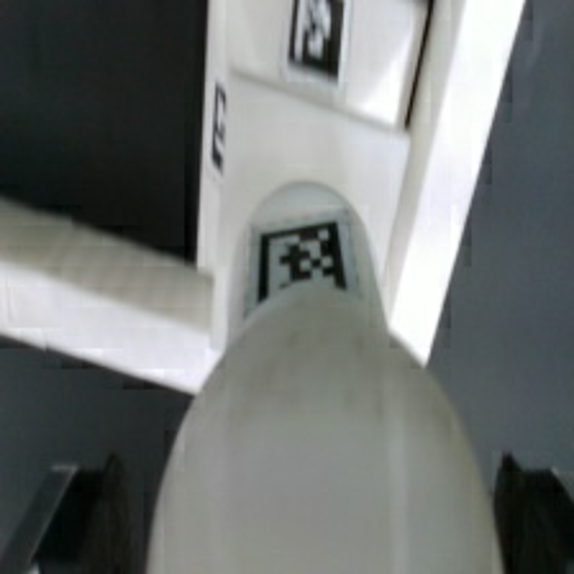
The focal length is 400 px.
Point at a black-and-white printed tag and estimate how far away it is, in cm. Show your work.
Location: (319, 26)
Edges: (289, 36), (343, 41)
Span in pixels = √((343 - 289)² + (41 - 36)²) = 54 px
Actual span ≈ 2.2 cm
Depth = focal length × actual span / span in pixels = 400 × 2.2 / 54 = 16.3 cm
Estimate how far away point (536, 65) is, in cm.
18.0
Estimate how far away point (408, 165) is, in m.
0.17
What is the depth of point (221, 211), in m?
0.13
